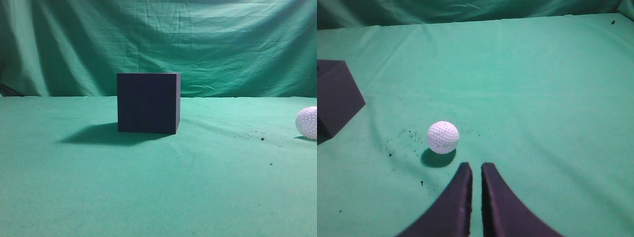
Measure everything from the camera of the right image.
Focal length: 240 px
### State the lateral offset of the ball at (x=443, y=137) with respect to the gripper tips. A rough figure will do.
33 mm left, approximately.

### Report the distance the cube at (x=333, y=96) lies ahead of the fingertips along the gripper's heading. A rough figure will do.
223 mm ahead.

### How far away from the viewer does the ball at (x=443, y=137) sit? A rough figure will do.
Looks like 274 mm.

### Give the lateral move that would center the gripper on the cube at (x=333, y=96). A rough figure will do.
Probably 190 mm left.

